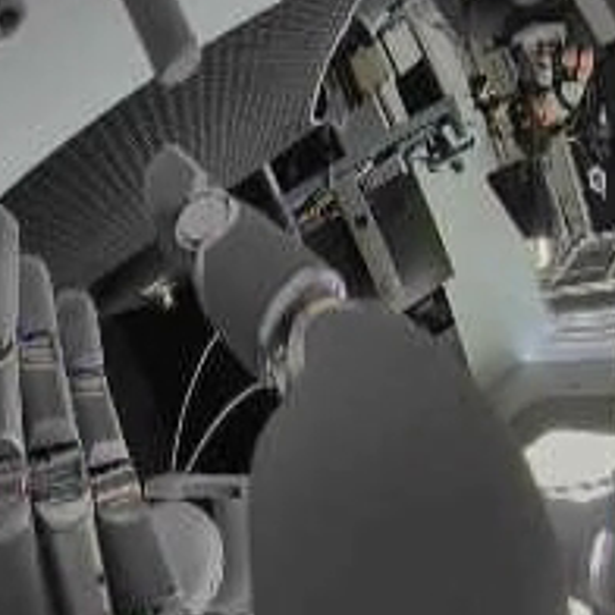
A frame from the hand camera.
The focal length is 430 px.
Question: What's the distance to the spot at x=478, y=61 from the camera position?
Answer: Approximately 2.387 m.

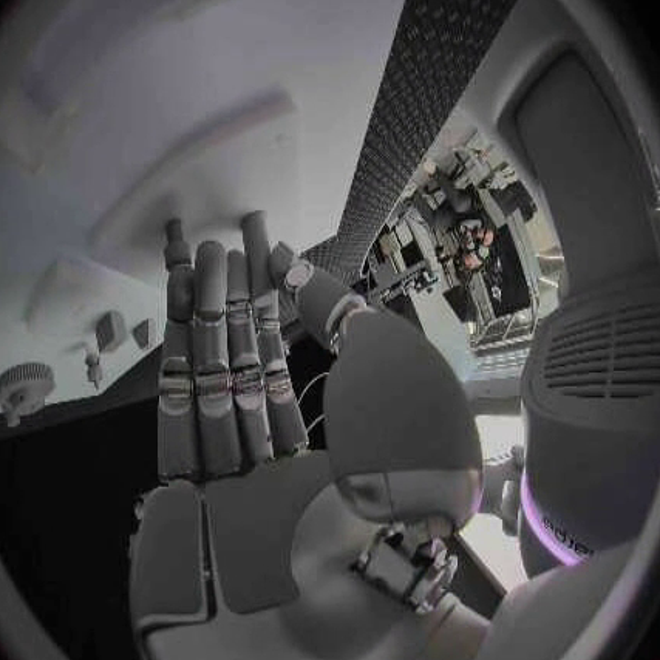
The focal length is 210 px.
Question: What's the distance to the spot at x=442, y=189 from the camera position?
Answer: Approximately 1.861 m.

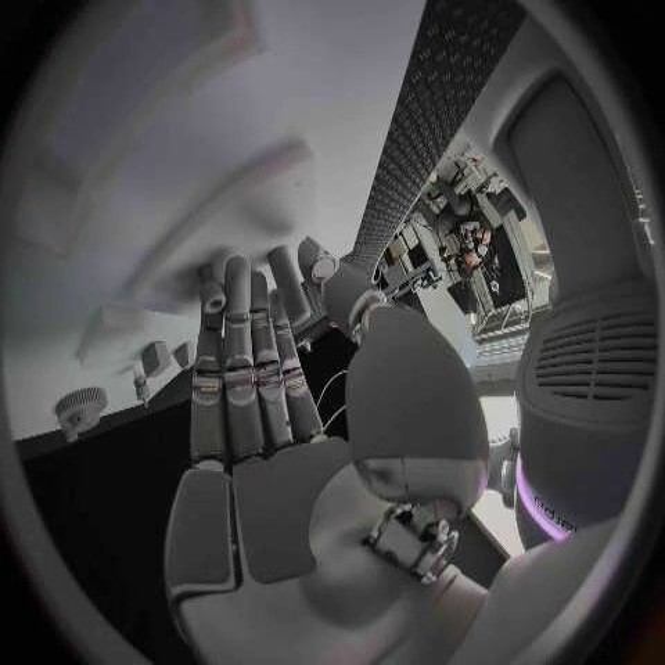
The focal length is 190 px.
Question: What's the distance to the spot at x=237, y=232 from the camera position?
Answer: Approximately 0.089 m.

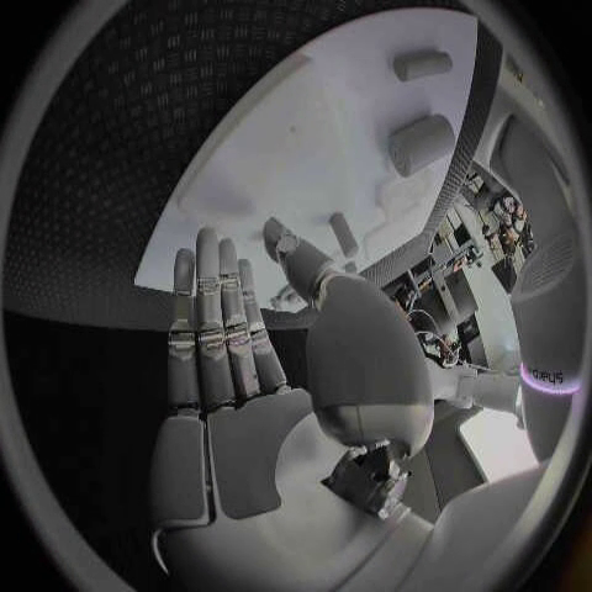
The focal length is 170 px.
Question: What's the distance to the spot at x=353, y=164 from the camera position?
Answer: Approximately 0.123 m.

